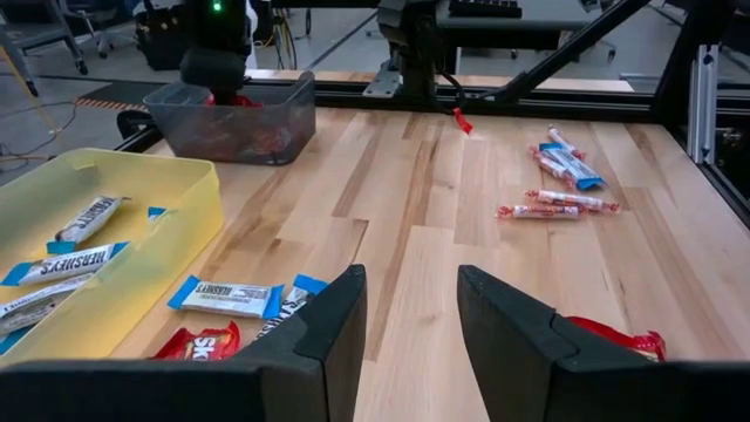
[request] I'm trying to aim at the red packet at (215, 345) — tell me the sideways and up/down shift. Answer in mm.
[reply] 130 millimeters left / 129 millimeters down
[request] Please report the distance between the lens and the red packet at (215, 345). Answer in mm.
[reply] about 276 millimeters
